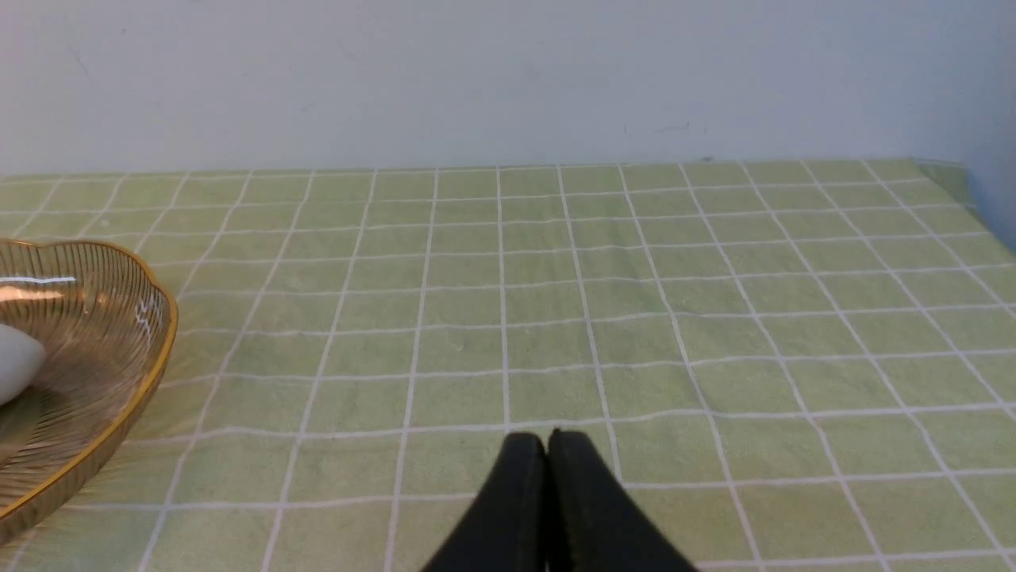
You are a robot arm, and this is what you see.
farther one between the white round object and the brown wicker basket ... The brown wicker basket.
